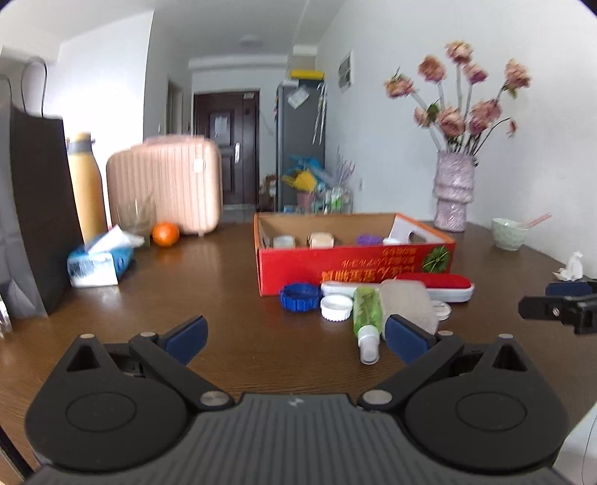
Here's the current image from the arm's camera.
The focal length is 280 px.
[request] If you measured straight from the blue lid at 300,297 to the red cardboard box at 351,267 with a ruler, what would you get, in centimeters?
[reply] 8.7
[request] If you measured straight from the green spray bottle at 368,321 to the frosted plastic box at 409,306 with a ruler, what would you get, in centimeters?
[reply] 5.3
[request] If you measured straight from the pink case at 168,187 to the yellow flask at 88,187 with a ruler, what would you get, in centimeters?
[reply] 24.7
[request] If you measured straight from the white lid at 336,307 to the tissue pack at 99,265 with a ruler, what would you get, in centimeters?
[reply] 38.8
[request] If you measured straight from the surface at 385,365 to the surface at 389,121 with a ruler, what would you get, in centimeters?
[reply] 165.2
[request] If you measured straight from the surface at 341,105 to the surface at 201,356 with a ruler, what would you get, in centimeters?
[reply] 267.4
